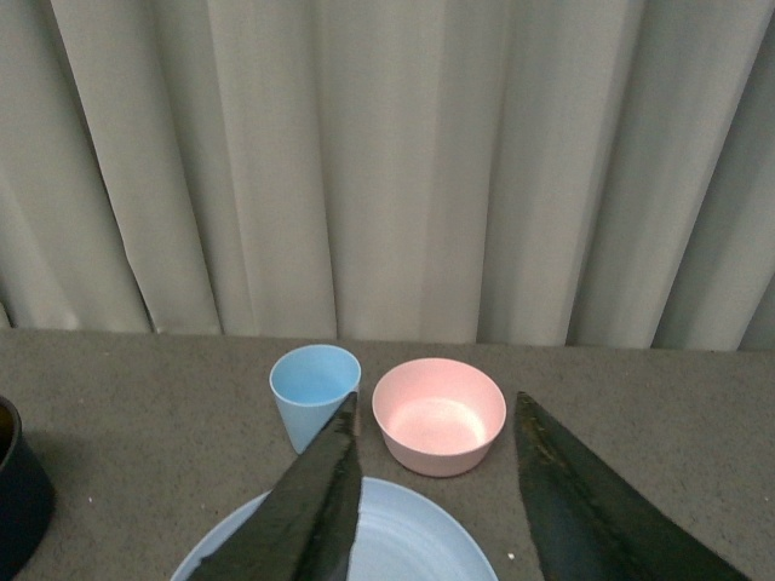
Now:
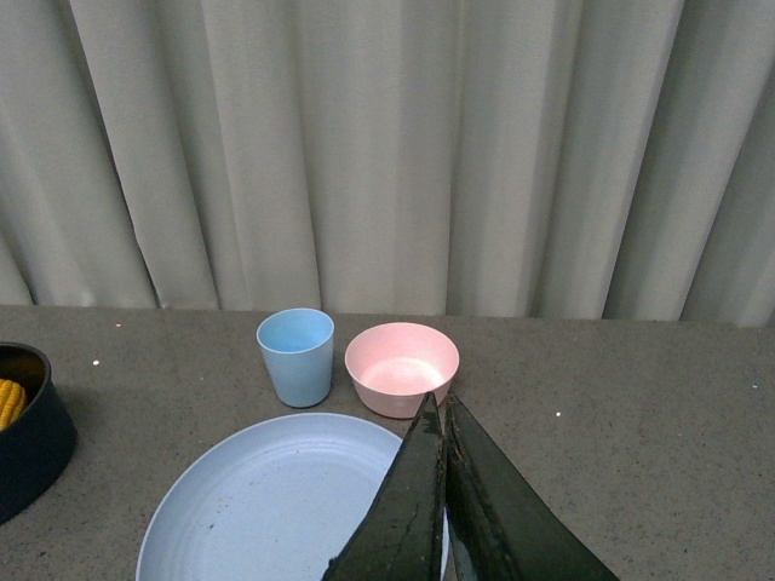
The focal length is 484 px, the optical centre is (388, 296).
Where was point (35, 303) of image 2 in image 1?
[13, 325]
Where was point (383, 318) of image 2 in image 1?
[407, 348]
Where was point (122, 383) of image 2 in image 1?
[111, 427]
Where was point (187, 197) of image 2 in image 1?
[185, 211]
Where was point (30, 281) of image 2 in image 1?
[7, 301]
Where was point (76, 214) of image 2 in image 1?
[58, 229]
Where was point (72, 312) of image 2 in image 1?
[54, 337]
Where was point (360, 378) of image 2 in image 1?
[387, 425]
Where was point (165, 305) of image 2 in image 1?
[160, 330]
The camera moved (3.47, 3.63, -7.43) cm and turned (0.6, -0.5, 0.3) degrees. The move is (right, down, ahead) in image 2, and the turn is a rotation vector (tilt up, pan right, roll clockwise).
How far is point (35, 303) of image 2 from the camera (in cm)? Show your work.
Same point in image 1: (13, 325)
Lens distortion: small
Corrected for the turn = (13, 325) rotated by (-0.6, 0.5, -0.3) degrees = (20, 332)
Parallax in y = 332 - 303 = 29 px
Pixels from centre = 332 - 296 = 36 px
Depth = (focal length × move down - pixels from centre × move ahead) / parallax = (484 × 3.63 - 36 × (-7.43)) / 29 = (1756.92 - (-267.48)) / 29 = 2024.4 / 29 = 69.8 cm
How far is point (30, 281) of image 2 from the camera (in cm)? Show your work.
Same point in image 1: (7, 301)
Lens distortion: small
Corrected for the turn = (7, 301) rotated by (-0.6, 0.5, -0.3) degrees = (14, 308)
Parallax in y = 308 - 281 = 27 px
Pixels from centre = 308 - 296 = 12 px
Depth = (focal length × move down - pixels from centre × move ahead) / parallax = (484 × 3.63 - 12 × (-7.43)) / 27 = (1756.92 - (-89.16)) / 27 = 1846.08 / 27 = 68.4 cm
